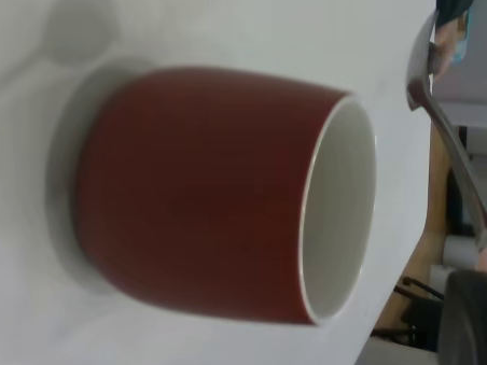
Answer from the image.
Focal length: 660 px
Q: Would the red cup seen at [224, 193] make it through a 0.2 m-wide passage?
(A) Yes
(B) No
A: A
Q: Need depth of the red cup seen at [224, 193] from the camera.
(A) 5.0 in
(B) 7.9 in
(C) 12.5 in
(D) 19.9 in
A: B
